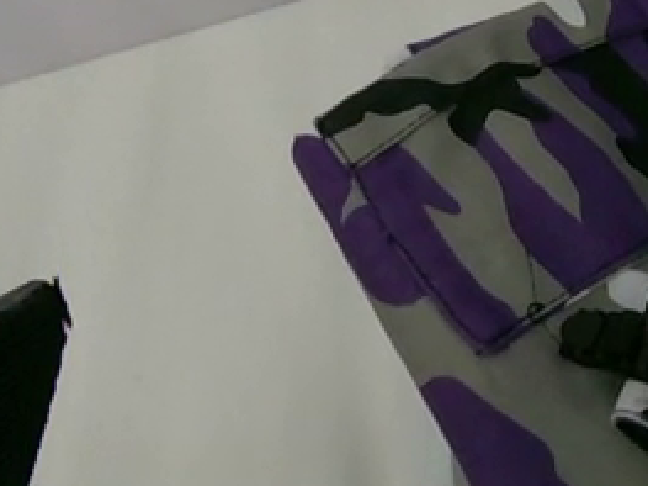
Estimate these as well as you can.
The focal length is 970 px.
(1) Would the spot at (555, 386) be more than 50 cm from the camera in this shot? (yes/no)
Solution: no
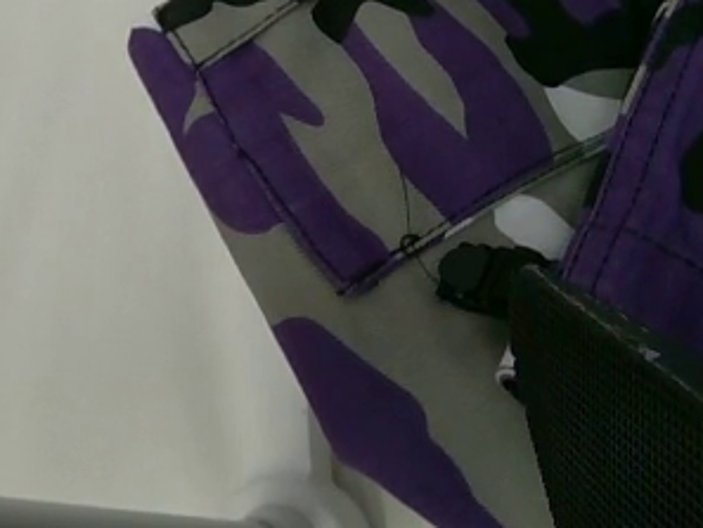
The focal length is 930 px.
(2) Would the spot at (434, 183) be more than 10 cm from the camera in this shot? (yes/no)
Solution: yes
